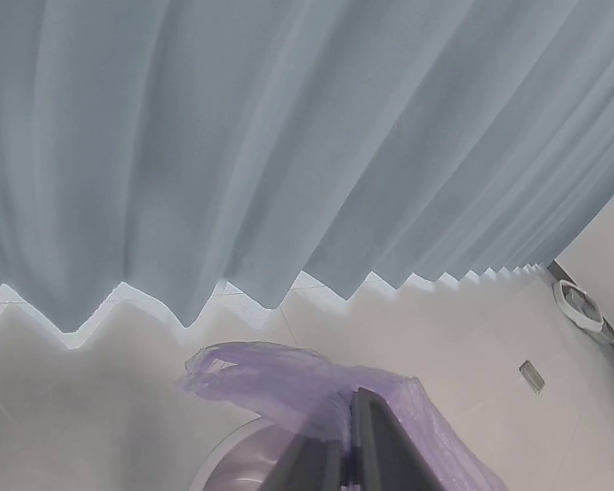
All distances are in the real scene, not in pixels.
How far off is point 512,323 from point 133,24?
136.2cm

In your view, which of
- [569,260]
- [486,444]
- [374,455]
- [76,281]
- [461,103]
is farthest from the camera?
[569,260]

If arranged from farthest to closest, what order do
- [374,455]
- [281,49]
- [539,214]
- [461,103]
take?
[539,214] → [461,103] → [281,49] → [374,455]

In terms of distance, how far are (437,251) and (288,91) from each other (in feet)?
2.220

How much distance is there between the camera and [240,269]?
21.87 inches

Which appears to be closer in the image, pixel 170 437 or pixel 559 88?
pixel 170 437

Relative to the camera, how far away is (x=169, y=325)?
0.525m

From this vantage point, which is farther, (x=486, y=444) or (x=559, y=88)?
(x=486, y=444)

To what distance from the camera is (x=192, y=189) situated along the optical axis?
0.357 meters

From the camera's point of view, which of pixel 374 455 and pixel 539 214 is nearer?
pixel 374 455

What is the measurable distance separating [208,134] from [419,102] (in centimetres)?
35.0

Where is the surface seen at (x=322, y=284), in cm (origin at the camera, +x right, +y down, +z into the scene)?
(3.7, 9.0, 70.7)

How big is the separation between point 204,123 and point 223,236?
0.518 ft

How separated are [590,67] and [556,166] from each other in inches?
14.34

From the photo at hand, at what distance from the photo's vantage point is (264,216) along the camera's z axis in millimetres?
482

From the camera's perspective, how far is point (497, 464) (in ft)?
1.766

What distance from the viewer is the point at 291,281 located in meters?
0.553

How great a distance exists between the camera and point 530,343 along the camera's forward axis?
3.205 feet

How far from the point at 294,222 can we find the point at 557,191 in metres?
1.059

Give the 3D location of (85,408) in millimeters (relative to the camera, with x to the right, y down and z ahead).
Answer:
(-331, 238, 368)

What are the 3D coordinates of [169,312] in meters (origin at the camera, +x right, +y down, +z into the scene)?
(-0.255, 0.124, 0.540)

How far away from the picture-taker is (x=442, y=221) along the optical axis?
693mm

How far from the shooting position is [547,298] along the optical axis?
4.553 feet
